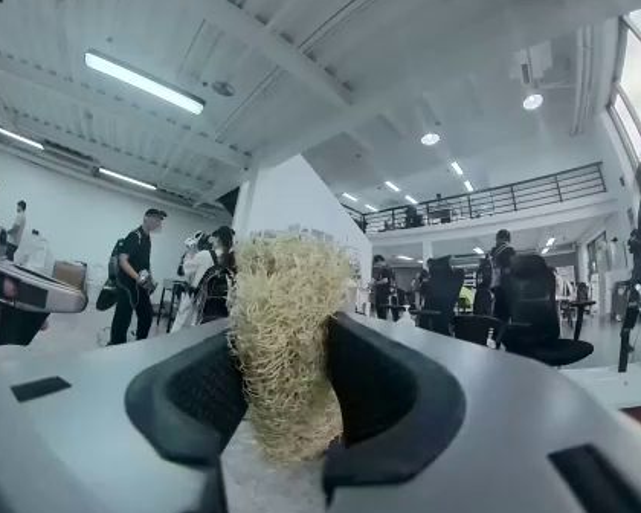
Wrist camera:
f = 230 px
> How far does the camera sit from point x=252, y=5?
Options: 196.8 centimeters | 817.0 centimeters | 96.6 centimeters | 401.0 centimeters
96.6 centimeters
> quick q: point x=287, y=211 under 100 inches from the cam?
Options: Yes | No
No
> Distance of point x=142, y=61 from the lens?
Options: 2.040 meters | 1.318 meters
1.318 meters
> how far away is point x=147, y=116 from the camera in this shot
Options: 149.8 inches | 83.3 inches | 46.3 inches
83.3 inches
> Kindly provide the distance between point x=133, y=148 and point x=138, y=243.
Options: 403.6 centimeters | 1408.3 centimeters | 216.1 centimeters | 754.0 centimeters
216.1 centimeters
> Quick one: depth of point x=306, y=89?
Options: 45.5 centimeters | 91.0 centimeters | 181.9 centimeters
181.9 centimeters
